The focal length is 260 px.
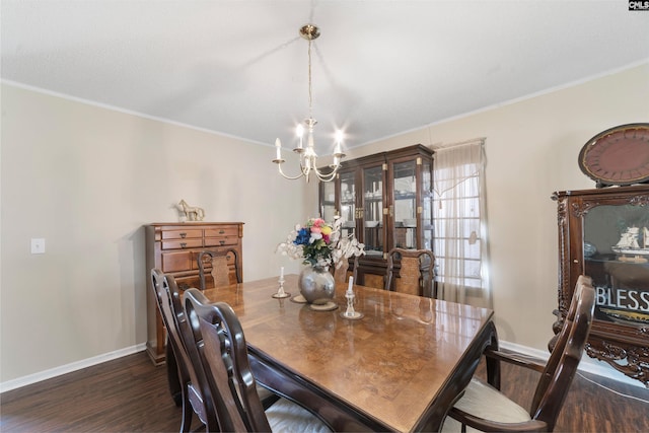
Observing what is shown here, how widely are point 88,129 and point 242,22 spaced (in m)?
2.00

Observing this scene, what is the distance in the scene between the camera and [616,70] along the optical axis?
2.00 metres

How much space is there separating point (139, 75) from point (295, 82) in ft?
4.02

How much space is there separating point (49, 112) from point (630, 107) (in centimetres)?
477

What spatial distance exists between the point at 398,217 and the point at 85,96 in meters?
3.29

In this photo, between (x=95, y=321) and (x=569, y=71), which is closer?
(x=569, y=71)

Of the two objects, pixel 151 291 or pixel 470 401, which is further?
pixel 151 291

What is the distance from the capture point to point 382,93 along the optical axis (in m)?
2.33

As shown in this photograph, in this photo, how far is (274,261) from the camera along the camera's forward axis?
3.80 m

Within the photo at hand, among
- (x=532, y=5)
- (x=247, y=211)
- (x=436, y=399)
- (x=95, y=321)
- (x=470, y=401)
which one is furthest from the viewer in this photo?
(x=247, y=211)

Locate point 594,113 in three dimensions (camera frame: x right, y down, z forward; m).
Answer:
(2.21, -0.85, 2.10)

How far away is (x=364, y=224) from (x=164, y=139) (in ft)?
8.23

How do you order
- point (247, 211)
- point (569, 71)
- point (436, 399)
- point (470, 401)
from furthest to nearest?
point (247, 211) > point (569, 71) > point (470, 401) > point (436, 399)

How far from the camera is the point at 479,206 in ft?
8.62

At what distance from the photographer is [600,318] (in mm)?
1808

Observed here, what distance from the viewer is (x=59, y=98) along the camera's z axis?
228cm

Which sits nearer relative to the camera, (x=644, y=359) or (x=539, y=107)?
(x=644, y=359)

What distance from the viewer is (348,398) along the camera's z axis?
753 mm

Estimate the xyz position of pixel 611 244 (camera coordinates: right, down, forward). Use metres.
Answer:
(2.01, 0.20, 1.79)

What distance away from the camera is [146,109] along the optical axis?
2.60 metres

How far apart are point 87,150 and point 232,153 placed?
4.74 feet

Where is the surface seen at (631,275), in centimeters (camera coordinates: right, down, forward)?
(209, 40, 174)

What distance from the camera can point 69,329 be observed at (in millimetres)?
2279
